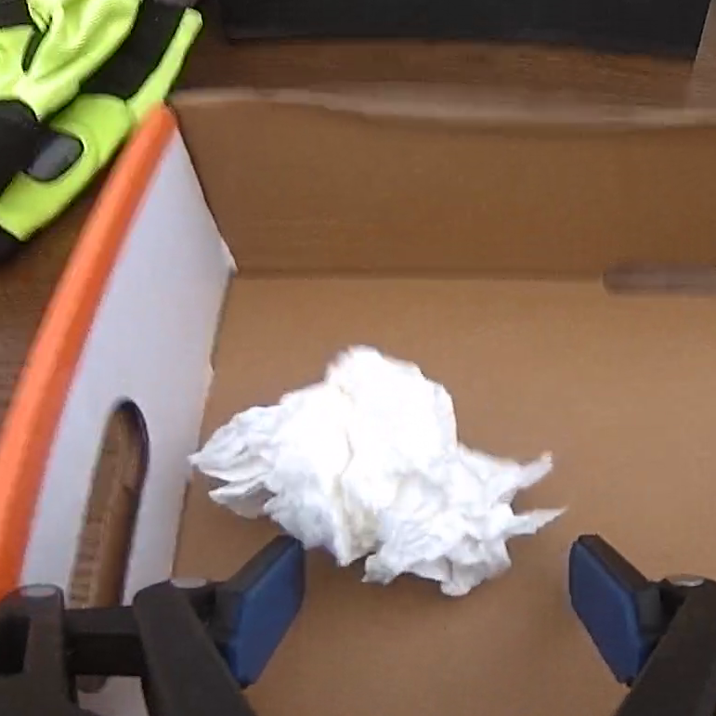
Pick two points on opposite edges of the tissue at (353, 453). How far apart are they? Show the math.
Actual size ≈ 6.6 cm
Edges: (263, 407), (514, 536)
Size in the image = √((514 − 263)² + (536 − 407)²) = 282 px
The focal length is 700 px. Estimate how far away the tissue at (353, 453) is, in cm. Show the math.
Depth = focal length × actual size ÷ size in the image = 700 × 6.6 ÷ 282 = 16.4 cm
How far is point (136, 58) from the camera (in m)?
0.25
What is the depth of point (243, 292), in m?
0.22
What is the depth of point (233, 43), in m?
0.33
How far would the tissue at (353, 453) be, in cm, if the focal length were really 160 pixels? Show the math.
Depth = focal length × actual size ÷ size in the image = 160 × 6.6 ÷ 282 = 3.7 cm
